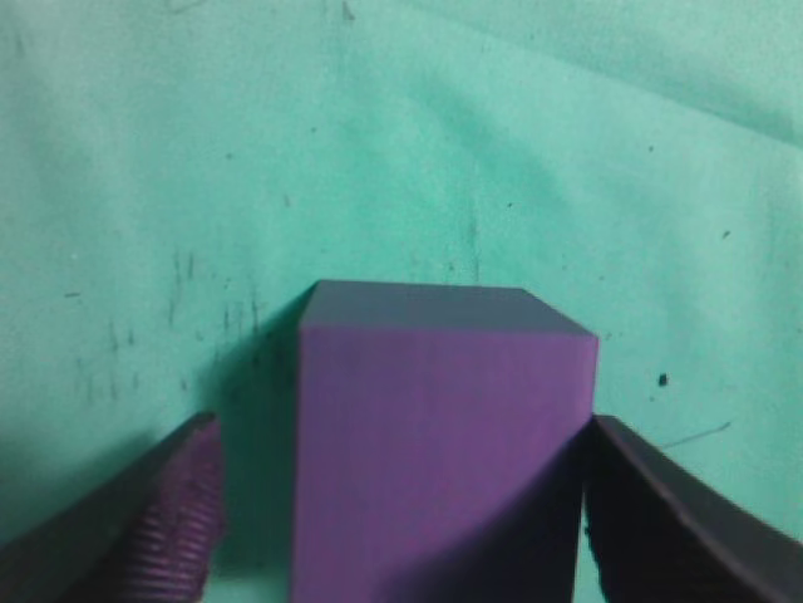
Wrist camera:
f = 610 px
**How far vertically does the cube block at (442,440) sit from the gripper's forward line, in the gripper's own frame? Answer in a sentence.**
You need 0.003 m down.

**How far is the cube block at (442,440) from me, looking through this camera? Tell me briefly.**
0.117 m or so.

